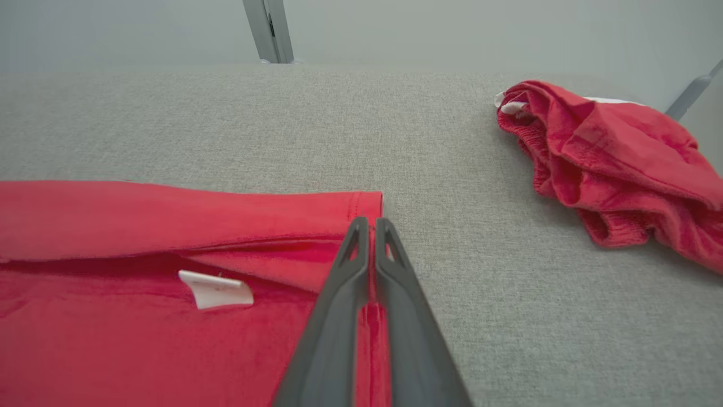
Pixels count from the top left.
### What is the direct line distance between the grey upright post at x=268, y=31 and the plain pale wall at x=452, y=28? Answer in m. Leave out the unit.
0.375

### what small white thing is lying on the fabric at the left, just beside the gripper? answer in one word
tag

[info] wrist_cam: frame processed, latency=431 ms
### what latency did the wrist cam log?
the logged latency was 431 ms.

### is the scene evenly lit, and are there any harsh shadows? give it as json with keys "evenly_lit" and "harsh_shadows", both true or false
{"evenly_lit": true, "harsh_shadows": false}

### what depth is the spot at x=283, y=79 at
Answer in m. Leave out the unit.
0.302

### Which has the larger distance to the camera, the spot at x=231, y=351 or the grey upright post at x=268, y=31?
grey upright post at x=268, y=31

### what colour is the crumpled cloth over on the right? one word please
red

